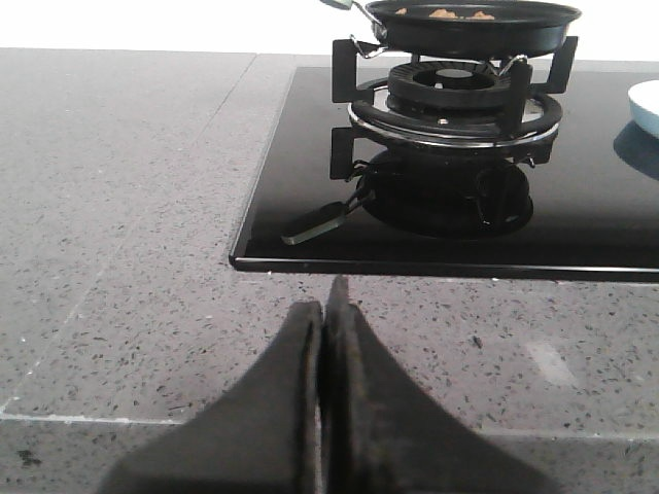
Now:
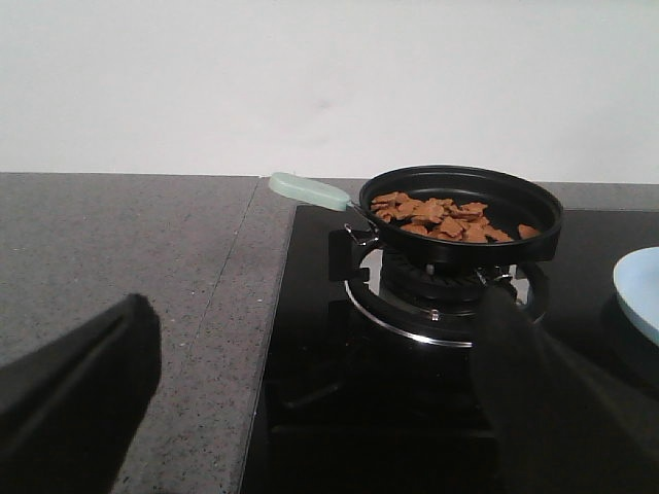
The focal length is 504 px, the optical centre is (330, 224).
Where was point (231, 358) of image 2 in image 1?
[231, 158]
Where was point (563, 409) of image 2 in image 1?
on the gripper
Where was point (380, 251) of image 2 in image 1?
[385, 88]
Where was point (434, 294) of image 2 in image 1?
[442, 102]
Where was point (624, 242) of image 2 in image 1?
hidden
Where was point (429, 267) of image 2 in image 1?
[438, 84]
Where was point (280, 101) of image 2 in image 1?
out of view
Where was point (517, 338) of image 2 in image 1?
on the gripper
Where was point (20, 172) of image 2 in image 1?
[9, 47]
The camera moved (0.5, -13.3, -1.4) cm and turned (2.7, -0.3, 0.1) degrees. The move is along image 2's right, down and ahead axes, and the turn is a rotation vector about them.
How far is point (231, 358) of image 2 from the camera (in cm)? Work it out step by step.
In image 1: (231, 158)
Lens distortion: small
Corrected for the turn = (231, 158) rotated by (-2.7, 0.3, -0.1) degrees = (234, 182)
Shift in y = 182 - 358 = -176 px
Pixels from centre = 182 - 224 = -42 px
Depth = (focal length * move down - pixels from centre * move ahead) / shift = (504 * (-13.3) - (-42) * (-1.4)) / (-176) = (-6703.2 - 58.8) / (-176) = -6762 / (-176) = 38.4 cm
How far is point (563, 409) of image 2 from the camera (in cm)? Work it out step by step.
In image 1: it moves with the camera, so can't triangulate
Estimated depth ≈ 7.9 cm
